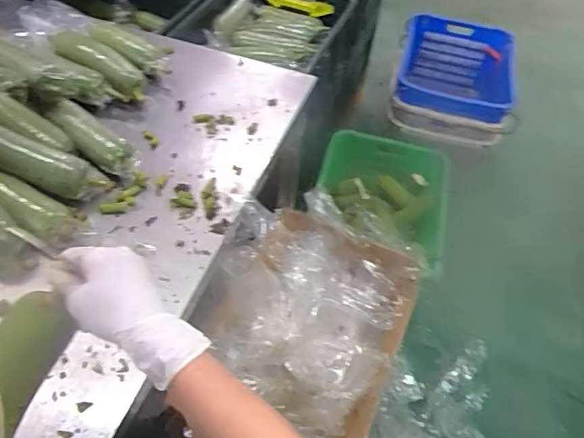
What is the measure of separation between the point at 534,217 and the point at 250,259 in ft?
5.512

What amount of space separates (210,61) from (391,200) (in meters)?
0.894

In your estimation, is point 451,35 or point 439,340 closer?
point 439,340

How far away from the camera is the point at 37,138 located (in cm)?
79.6

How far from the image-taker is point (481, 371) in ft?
5.090

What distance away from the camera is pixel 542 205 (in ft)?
7.168

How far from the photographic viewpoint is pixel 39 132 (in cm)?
81.2

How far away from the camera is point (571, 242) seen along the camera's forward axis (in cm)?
197.9

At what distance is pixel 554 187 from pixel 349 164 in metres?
1.041

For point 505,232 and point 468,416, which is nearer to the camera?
point 468,416

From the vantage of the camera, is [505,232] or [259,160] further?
[505,232]

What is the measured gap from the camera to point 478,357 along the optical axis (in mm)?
1545

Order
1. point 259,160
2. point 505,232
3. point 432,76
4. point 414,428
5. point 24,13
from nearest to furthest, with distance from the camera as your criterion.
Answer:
point 259,160, point 24,13, point 414,428, point 505,232, point 432,76

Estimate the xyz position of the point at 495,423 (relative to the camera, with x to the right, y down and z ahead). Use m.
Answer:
(0.571, 0.575, 1.447)

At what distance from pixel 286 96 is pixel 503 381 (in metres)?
1.085

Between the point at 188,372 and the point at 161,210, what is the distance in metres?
0.481

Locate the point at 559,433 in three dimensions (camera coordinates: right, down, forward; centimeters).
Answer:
(75.6, 60.7, 145.5)

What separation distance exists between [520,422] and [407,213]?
702 millimetres

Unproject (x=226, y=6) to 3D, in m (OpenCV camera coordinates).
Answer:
(-0.205, -0.660, 1.597)

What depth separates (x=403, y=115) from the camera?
1870 millimetres

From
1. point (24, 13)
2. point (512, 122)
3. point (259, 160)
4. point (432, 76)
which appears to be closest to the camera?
point (259, 160)

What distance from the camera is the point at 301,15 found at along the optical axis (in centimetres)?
162.2

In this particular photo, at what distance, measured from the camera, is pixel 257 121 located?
1023mm
